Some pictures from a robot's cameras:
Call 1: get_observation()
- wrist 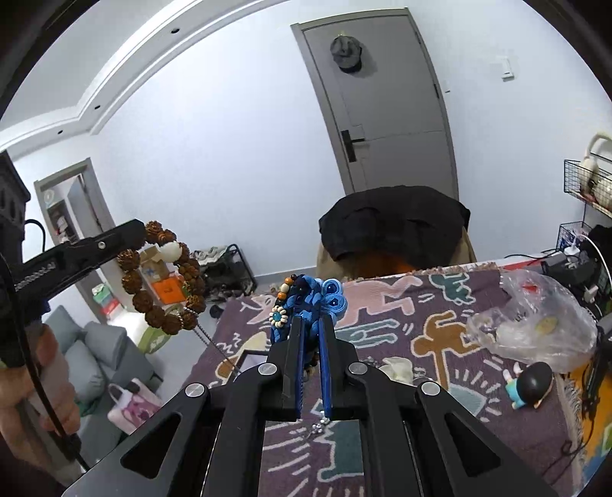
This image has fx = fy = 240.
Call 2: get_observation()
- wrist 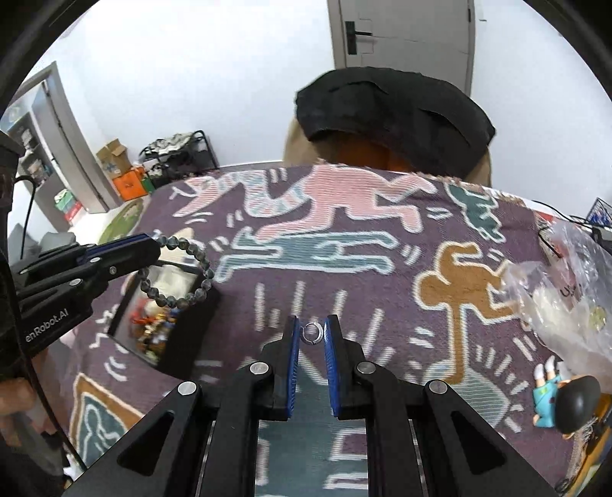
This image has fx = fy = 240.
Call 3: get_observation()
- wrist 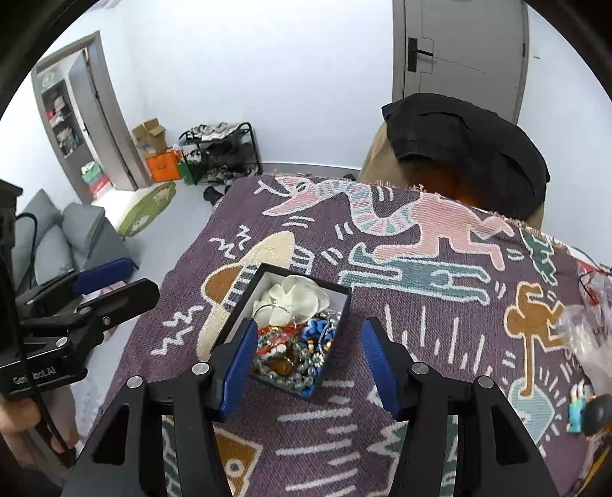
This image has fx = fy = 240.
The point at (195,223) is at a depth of 156 cm.
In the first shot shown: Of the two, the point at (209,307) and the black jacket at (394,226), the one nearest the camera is the black jacket at (394,226).
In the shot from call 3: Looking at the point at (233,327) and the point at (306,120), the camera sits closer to the point at (233,327).
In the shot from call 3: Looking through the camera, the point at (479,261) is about 30 cm away.
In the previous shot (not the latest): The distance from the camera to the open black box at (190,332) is 21 cm.
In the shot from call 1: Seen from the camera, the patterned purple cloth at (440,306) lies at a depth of 46 cm.
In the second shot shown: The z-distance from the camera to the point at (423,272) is 26 cm.
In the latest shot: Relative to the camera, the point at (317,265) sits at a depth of 32 cm.
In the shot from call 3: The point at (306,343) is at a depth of 22 cm.
